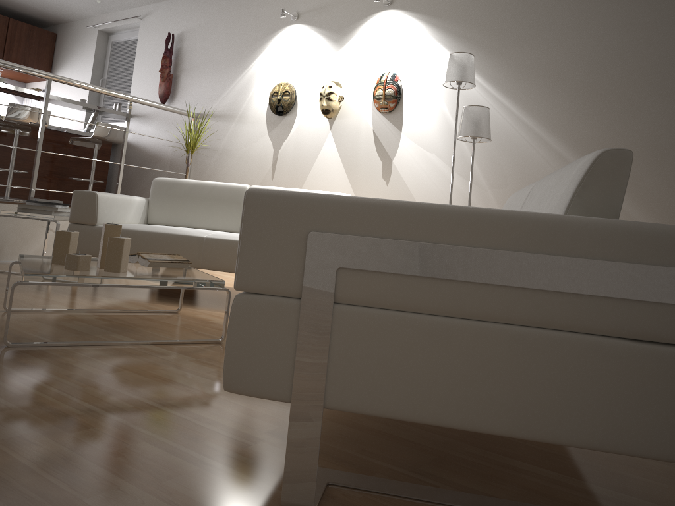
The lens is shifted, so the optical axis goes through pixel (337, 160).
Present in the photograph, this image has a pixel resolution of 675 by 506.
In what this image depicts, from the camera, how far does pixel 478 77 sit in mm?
4167

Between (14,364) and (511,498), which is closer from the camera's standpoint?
(511,498)

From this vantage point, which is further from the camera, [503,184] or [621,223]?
[503,184]

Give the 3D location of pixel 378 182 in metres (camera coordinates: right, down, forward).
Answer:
(0.32, 0.17, 4.52)

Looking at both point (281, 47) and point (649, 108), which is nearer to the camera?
point (649, 108)

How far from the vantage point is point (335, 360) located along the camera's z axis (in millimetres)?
1060

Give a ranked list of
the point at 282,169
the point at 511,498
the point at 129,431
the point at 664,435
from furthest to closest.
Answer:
the point at 282,169
the point at 129,431
the point at 511,498
the point at 664,435

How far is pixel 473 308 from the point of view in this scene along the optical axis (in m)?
1.03

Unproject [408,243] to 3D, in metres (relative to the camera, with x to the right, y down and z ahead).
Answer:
(0.13, 0.15, 1.06)

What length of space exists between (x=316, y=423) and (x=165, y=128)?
543 cm

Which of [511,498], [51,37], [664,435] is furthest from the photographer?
[51,37]

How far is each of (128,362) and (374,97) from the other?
3097mm

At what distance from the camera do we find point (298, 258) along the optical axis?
110cm

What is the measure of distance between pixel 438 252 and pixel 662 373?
42 centimetres

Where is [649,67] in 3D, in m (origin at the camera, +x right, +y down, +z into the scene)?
(1.91, -0.57, 3.53)

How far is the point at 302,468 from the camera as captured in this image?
41.0 inches

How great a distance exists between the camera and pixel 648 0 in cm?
359

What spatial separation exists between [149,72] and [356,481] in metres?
5.87

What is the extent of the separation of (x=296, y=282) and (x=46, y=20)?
7767mm

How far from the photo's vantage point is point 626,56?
3.62 m

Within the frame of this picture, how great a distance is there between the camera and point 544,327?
101 centimetres

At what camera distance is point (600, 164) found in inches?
46.1

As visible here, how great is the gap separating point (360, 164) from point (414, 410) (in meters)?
3.64
